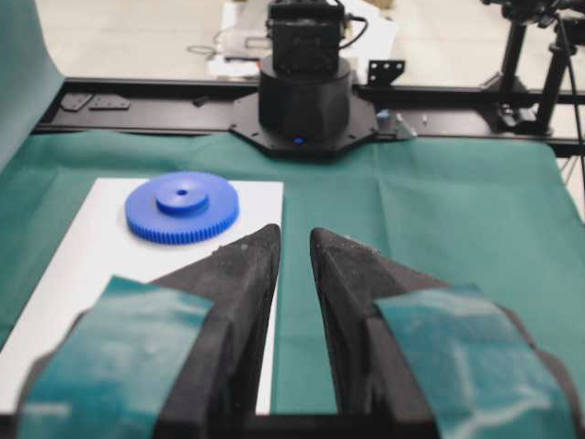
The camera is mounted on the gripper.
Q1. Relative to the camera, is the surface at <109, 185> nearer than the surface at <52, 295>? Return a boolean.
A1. false

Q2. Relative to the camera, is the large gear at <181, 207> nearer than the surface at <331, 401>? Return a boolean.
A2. false

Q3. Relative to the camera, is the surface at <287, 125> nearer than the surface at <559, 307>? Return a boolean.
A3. false

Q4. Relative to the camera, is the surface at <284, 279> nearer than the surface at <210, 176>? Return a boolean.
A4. true

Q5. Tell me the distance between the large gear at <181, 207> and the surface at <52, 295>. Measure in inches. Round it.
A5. 7 inches

